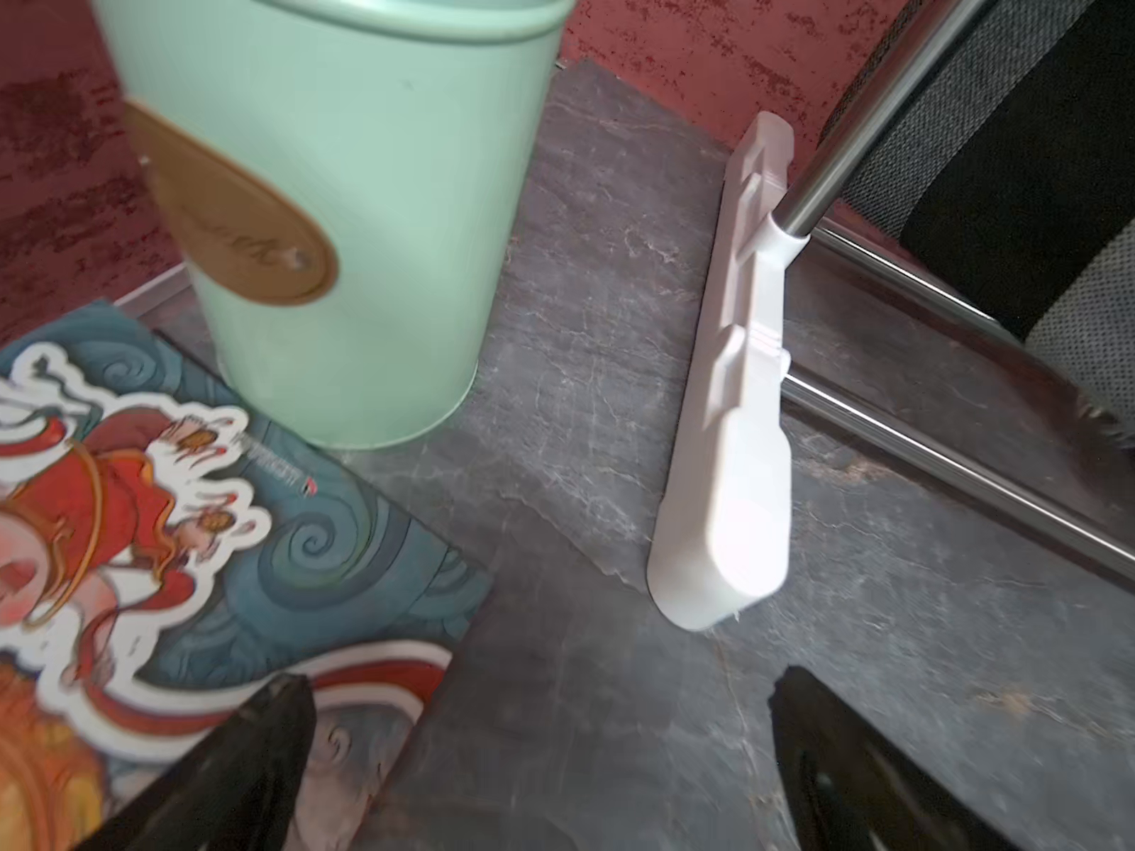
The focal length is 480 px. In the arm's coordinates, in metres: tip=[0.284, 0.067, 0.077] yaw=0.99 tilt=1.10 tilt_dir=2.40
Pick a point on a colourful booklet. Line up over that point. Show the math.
Colourful booklet: at (121, 554)
Going straight down, the gripper lands at: (473, 723)
Gap right in the image ≈ -0.108 m
Gap up in the image ≈ 0.038 m
Image right, in the arm's axes = (cos(yaw), sin(yaw)) = (cos(0.99), sin(0.99)) = (0.549, 0.836)
Image up, in the arm's axes = (-sin(yaw), cos(yaw)) = (-0.836, 0.549)
Move = gap right × image right + gap up × image up = -0.108 × (0.549, 0.836) + 0.038 × (-0.836, 0.549) = (-0.091, -0.069) m
New position = tip + move = (0.284, 0.067) + (-0.091, -0.069) = (0.193, -0.002) m
Distance to move = √((-0.091)² + (-0.069)²) = 0.114 m
Lined up already (within 0.02 m)? 0.114 ≥ 0.02, so no
